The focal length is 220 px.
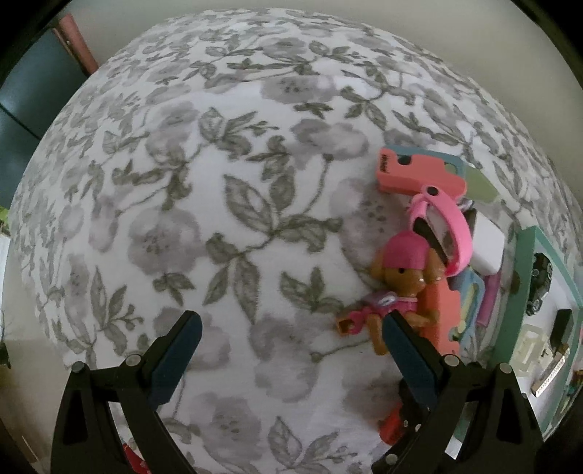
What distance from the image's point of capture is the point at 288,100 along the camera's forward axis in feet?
0.59

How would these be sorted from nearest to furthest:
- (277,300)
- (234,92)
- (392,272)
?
(392,272) → (277,300) → (234,92)

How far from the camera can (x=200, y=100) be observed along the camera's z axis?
18.4 cm

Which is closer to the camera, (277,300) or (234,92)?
(277,300)

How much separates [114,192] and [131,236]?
0.06 m

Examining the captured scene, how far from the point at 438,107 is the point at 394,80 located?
2.46 inches

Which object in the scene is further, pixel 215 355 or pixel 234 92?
pixel 234 92

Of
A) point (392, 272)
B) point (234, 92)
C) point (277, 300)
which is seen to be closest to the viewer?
point (392, 272)

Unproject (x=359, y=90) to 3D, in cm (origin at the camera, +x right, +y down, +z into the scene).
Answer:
(7.2, -16.6, 18.2)

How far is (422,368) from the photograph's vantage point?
68mm

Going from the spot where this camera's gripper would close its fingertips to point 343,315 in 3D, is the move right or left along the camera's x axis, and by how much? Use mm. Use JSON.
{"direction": "right", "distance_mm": 36}

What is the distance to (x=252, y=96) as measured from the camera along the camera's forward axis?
0.18 m

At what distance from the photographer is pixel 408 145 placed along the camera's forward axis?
0.17 m

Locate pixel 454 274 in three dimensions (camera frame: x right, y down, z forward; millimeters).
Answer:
(110, 16, 121)

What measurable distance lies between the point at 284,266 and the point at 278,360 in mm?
65

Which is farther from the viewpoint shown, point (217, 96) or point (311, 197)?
point (217, 96)

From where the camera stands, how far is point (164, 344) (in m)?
0.08

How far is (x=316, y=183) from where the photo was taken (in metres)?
0.16

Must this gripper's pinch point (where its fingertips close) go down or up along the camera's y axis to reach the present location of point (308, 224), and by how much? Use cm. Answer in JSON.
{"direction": "up", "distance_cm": 5.4}

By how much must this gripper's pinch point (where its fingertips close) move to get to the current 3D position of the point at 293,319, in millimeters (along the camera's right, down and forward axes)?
(2, 11, 14)

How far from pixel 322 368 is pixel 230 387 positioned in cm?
6.8

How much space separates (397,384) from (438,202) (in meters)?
0.13

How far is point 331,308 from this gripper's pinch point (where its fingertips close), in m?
0.03

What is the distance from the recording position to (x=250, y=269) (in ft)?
0.49

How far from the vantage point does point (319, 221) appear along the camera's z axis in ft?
0.52

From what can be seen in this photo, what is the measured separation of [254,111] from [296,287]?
0.524ft

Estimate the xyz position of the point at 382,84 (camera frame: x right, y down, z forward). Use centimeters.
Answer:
(10.3, -18.6, 18.3)
